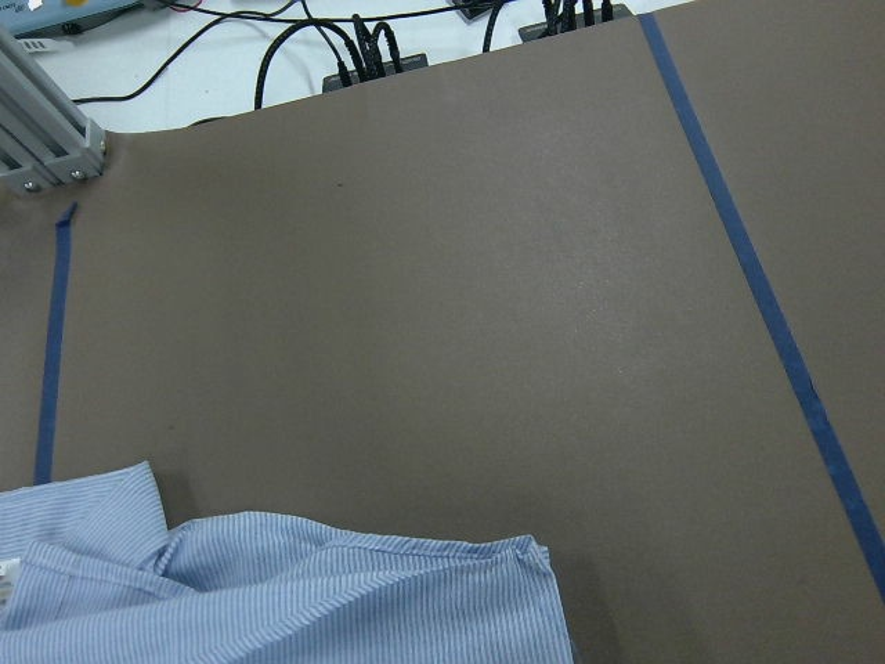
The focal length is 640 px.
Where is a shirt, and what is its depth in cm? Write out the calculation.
Location: (250, 587)
Endpoints: (21, 563), (548, 563)
Apparent span = 548 − 21 = 527 px
Actual span ≈ 26.8 cm
Depth = focal length × actual span ÷ apparent span = 640 × 26.8 ÷ 527 = 32.5 cm
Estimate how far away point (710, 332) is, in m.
0.327
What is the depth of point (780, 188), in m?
0.354
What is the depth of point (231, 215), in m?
0.403
